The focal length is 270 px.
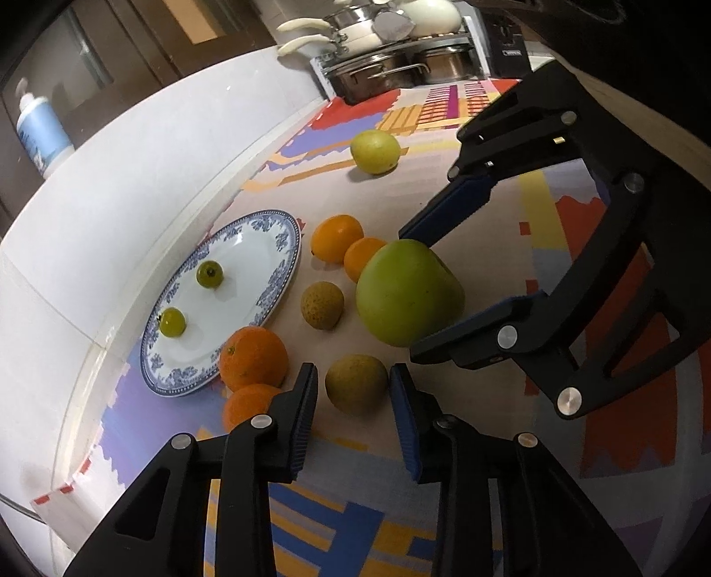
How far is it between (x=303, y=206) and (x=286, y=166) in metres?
0.19

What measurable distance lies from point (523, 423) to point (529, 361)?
4.7cm

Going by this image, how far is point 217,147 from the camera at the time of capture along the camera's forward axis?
1.148ft

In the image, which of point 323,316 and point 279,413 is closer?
point 279,413

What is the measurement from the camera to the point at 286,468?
62mm

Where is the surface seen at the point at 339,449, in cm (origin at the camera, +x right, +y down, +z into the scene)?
(-0.6, 7.1, 11.7)

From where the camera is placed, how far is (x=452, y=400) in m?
0.11

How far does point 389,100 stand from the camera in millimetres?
477

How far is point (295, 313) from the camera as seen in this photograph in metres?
0.18

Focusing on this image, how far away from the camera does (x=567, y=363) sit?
5.4cm

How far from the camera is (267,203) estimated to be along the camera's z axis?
0.33 metres

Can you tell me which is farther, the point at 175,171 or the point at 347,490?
the point at 175,171

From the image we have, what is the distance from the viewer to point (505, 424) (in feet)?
0.31

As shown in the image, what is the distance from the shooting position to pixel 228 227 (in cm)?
30.5

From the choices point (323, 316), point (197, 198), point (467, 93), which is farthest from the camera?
point (467, 93)

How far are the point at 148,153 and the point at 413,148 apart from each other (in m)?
0.35

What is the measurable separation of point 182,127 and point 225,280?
0.27m

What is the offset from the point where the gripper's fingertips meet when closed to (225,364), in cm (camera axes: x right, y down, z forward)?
(-6.9, -0.1, 0.4)

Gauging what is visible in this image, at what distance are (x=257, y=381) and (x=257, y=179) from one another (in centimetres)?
37.5

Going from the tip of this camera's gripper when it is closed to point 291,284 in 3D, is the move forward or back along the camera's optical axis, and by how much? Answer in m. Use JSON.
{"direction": "forward", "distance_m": 0.073}

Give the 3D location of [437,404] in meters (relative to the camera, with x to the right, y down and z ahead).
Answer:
(0.030, 0.036, 0.088)

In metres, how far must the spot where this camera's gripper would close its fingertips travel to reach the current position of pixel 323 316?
0.04

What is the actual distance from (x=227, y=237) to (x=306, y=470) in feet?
0.90

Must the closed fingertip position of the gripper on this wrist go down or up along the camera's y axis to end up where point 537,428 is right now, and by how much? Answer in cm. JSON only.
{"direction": "down", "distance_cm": 1.8}

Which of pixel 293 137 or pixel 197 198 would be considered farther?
pixel 293 137

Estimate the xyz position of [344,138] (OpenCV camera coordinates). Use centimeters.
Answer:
(-1.3, -27.0, 39.3)

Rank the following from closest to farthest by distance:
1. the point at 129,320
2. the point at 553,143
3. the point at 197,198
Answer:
the point at 553,143, the point at 129,320, the point at 197,198
